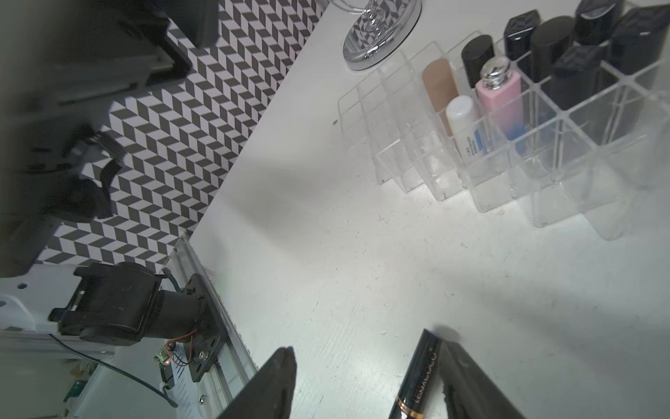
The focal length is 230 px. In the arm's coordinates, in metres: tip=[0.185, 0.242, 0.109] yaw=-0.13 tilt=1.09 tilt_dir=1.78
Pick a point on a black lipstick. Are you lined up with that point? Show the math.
Black lipstick: at (417, 377)
Spot straight below the gripper: (434, 360)
Error right in the picture ≈ -0.012 m
Error up in the picture ≈ -0.010 m
Picture right, in the arm's axes = (cos(yaw), sin(yaw)) = (cos(-0.13), sin(-0.13)) = (0.992, -0.130)
Picture up, in the arm's axes = (-sin(yaw), cos(yaw)) = (0.130, 0.992)
Move = error right × picture right + error up × picture up = -0.012 × (0.992, -0.130) + (-0.010) × (0.130, 0.992) = (-0.013, -0.008) m
Target = tip + move = (0.185, 0.242) + (-0.013, -0.008) = (0.172, 0.234) m
Length of the move = √((-0.013)² + (-0.008)²) = 0.015 m
Lined up (within 0.02 m)? 0.015 < 0.02, so yes
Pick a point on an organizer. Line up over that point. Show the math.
Organizer: at (485, 188)
Spot straight below the gripper: (434, 360)
Error right in the picture ≈ 0.061 m
Error up in the picture ≈ 0.116 m
Picture right, in the arm's axes = (cos(yaw), sin(yaw)) = (cos(-0.13), sin(-0.13)) = (0.992, -0.130)
Picture up, in the arm's axes = (-sin(yaw), cos(yaw)) = (0.130, 0.992)
Move = error right × picture right + error up × picture up = 0.061 × (0.992, -0.130) + 0.116 × (0.130, 0.992) = (0.076, 0.107) m
Target = tip + move = (0.185, 0.242) + (0.076, 0.107) = (0.261, 0.349) m
Length of the move = √(0.076² + 0.107²) = 0.131 m
Lined up before the move (within 0.02 m)? 0.131 ≥ 0.02, so no
